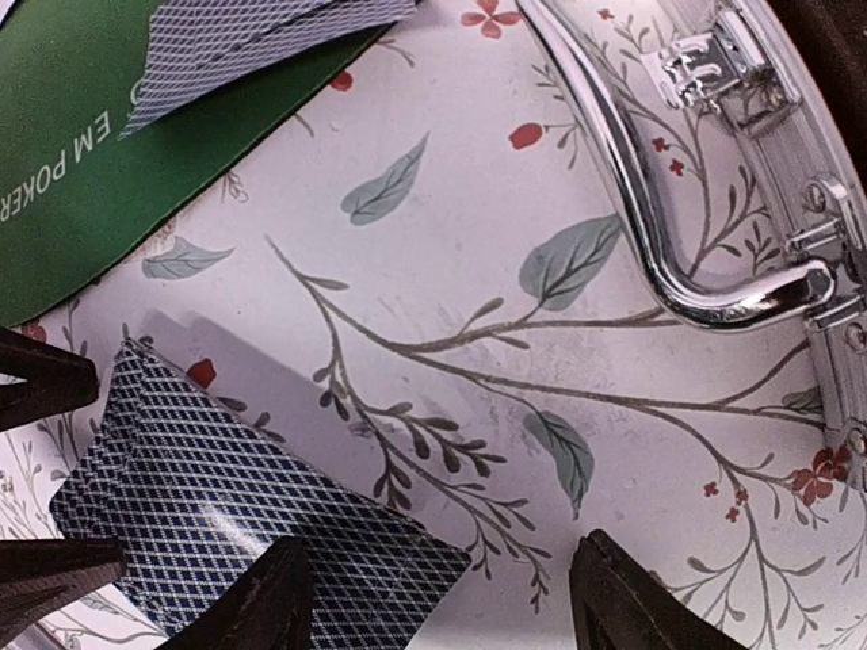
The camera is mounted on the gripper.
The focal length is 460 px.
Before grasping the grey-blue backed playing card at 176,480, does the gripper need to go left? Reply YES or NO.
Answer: YES
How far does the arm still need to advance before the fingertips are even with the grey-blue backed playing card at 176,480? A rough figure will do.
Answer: 1 centimetre
